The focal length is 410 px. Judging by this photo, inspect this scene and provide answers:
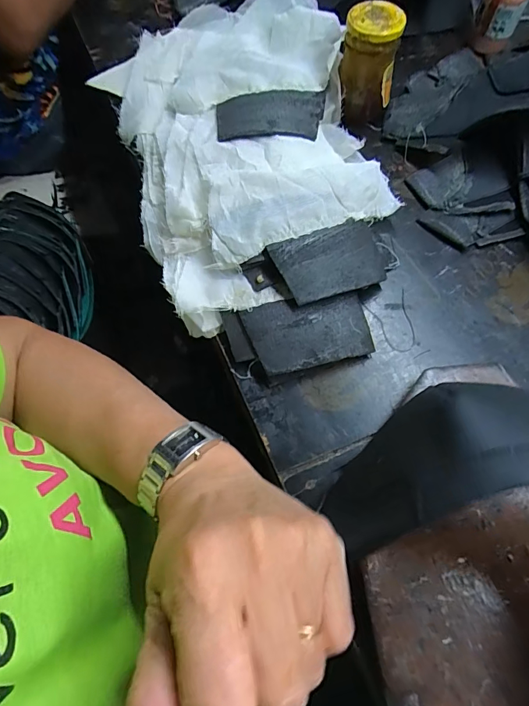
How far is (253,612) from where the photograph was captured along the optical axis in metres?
0.14

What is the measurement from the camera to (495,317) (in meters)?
0.39

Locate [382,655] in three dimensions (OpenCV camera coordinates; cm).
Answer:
(7.7, 19.6, 27.4)

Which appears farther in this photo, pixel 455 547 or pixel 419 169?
pixel 419 169

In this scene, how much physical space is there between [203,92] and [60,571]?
19.06 inches

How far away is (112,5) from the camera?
2.157 ft

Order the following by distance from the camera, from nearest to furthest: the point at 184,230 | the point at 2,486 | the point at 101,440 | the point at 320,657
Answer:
the point at 320,657, the point at 2,486, the point at 101,440, the point at 184,230

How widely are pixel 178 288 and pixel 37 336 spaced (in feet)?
0.41

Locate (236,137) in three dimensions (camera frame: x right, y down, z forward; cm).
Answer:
(-2.9, -22.5, 42.0)

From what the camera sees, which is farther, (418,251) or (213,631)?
(418,251)

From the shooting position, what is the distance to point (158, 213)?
0.44 m

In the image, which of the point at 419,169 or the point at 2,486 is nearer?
the point at 2,486

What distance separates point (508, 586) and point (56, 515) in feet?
0.96

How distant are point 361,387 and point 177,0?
2.314 ft

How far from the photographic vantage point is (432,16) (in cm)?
53.5

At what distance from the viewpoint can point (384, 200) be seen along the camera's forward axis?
16.13 inches

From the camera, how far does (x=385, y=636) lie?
0.28 m

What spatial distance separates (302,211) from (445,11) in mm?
424

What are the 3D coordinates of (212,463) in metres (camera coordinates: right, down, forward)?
(-0.028, 0.060, 0.226)

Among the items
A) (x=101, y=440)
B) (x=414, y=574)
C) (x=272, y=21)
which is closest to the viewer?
(x=101, y=440)

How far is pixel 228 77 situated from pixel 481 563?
21.67 inches

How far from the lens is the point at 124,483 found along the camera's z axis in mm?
242

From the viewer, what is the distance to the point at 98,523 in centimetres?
23.5
